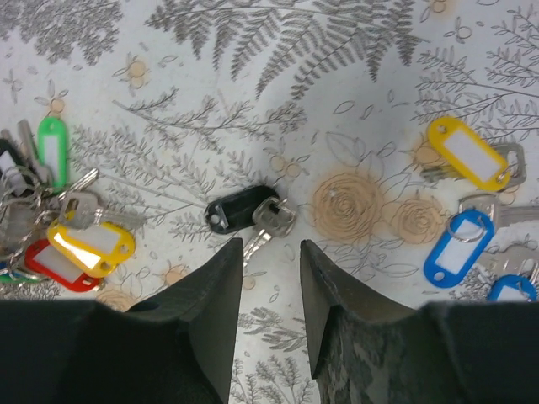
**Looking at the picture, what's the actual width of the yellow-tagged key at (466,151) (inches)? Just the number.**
0.8

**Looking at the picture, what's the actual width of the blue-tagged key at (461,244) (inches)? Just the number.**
0.9

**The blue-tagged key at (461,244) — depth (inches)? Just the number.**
7.1

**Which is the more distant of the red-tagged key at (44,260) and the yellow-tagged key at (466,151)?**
red-tagged key

